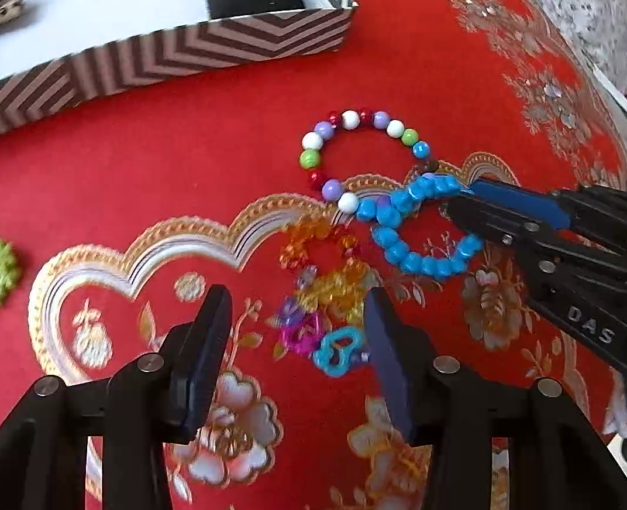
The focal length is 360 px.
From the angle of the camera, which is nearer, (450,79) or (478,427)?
(478,427)

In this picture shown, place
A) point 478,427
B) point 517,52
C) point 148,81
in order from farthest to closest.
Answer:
1. point 517,52
2. point 148,81
3. point 478,427

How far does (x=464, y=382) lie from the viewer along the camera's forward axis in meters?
0.073

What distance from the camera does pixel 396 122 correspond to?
0.581 feet

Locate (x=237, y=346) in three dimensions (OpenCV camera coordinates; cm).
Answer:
(-3.0, 3.7, 13.8)

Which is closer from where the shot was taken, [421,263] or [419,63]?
[421,263]

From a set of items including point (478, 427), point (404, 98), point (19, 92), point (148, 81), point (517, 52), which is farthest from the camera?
point (517, 52)

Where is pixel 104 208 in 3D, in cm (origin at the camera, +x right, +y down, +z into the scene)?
(-8.8, -1.8, 13.3)

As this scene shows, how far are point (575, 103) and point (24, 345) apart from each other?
0.465m

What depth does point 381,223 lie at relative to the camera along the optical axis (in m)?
0.163

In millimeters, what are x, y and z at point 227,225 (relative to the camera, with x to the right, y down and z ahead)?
(-36, -12, 148)

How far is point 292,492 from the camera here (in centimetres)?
12.9

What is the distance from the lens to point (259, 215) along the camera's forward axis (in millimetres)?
153

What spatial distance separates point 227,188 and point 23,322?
4.27 inches

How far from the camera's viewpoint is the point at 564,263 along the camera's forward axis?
11.5cm

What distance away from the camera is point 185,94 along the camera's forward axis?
0.511 ft

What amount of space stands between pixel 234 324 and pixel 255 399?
0.103 feet

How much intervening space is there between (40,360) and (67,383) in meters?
0.015

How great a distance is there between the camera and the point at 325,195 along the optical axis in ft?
0.522

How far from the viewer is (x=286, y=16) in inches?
5.59

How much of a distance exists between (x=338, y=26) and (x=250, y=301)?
146 mm

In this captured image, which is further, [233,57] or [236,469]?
[233,57]

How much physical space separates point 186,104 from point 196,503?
18.0 cm
